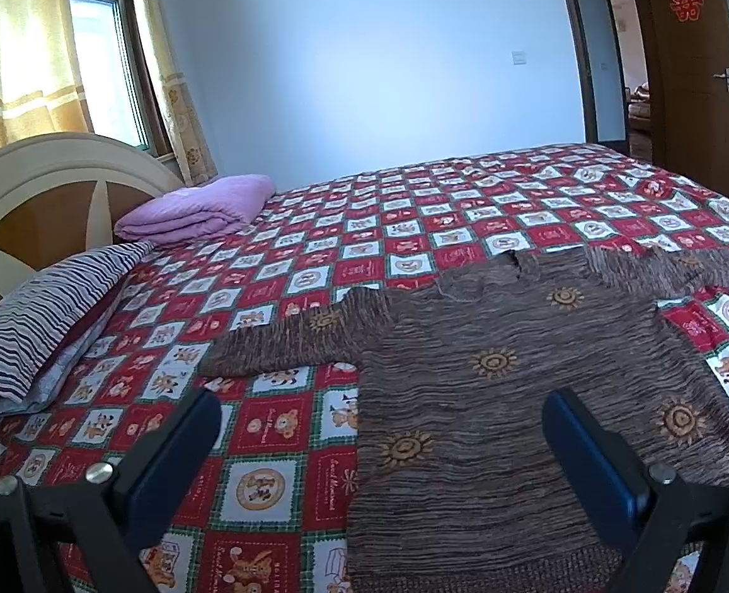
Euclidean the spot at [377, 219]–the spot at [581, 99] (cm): 212.1
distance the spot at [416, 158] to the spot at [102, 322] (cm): 203.7
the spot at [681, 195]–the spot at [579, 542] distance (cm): 87.4
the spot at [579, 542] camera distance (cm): 22.6
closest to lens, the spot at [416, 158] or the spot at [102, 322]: spot at [102, 322]
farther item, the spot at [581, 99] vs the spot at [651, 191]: spot at [581, 99]
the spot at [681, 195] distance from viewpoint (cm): 68.3
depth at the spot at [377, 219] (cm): 98.5
